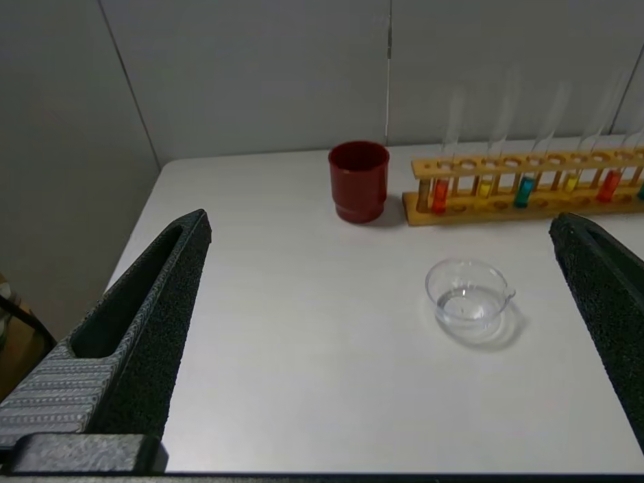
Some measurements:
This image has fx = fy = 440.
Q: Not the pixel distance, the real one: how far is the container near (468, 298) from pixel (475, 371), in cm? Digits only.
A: 9.6
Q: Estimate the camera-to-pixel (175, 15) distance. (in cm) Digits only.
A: 62.5
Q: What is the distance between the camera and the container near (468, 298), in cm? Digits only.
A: 50.5
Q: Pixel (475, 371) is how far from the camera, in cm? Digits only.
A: 43.6
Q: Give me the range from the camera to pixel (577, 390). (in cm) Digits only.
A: 41.1
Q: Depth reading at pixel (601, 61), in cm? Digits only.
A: 66.8
